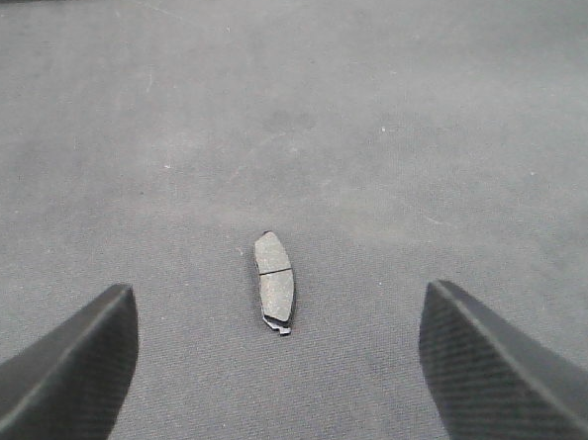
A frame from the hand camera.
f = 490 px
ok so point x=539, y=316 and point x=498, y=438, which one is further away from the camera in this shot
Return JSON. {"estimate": "point x=539, y=316"}
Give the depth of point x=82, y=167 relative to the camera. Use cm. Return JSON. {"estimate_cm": 59.0}
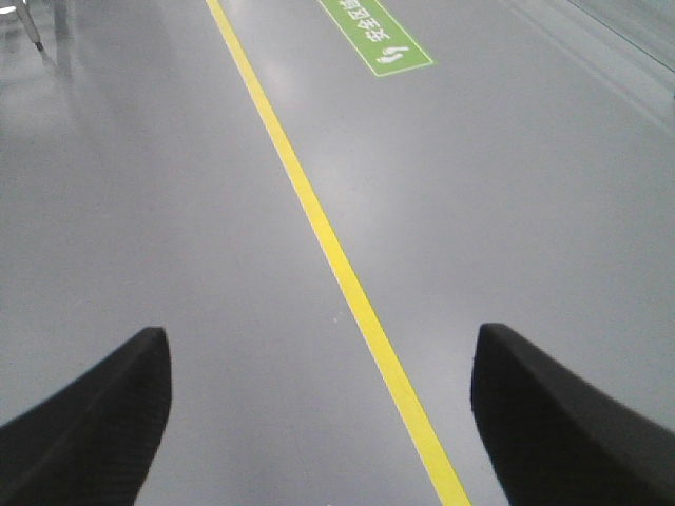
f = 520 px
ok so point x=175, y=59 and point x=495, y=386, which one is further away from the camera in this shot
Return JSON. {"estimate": "point x=175, y=59"}
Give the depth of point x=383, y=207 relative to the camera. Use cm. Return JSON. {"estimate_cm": 156.6}
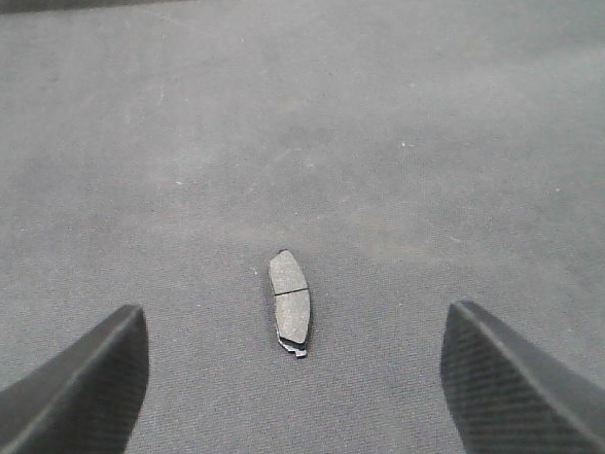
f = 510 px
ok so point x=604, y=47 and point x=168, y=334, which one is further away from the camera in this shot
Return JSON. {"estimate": "point x=604, y=47"}
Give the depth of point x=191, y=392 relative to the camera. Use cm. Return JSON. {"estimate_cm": 44.4}
